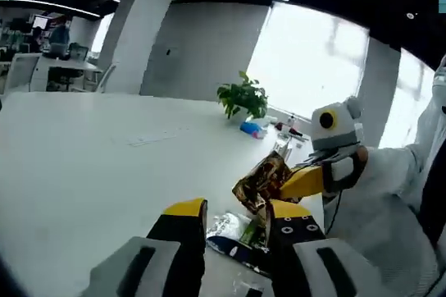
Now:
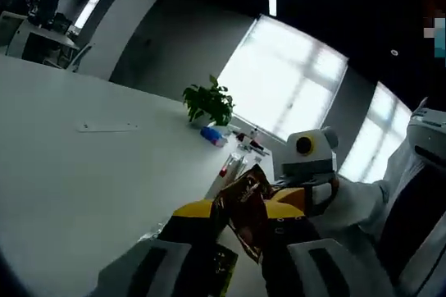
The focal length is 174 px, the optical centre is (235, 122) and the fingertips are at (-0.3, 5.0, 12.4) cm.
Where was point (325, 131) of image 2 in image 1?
[347, 103]
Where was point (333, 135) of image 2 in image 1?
[355, 106]
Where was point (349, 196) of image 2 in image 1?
[381, 164]
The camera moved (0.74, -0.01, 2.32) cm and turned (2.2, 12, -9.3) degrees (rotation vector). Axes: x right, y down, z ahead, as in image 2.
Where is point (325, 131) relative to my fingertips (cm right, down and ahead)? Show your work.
In image 1: (347, 103)
Lens distortion: too large to triangulate
Depth by eye ≈ 24.6 cm
Right of the camera ≈ 14.0 cm
Down from the camera ≈ 1.4 cm
From the fingertips = (right, down, depth) − fingertips = (14.0, 1.4, 24.6) − (-0.3, 5.0, 12.4) = (14.3, -3.6, 12.2) cm
Between the fingers? no
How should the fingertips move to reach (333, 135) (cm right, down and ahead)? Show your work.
In image 1: (355, 106)
Lens distortion: too large to triangulate
Depth by eye ≈ 24.3 cm
Right of the camera ≈ 15.4 cm
Down from the camera ≈ 2.0 cm
From the fingertips = (right, down, depth) − fingertips = (15.4, 2.0, 24.3) − (-0.3, 5.0, 12.4) = (15.7, -3.0, 11.9) cm
Between the fingers? no
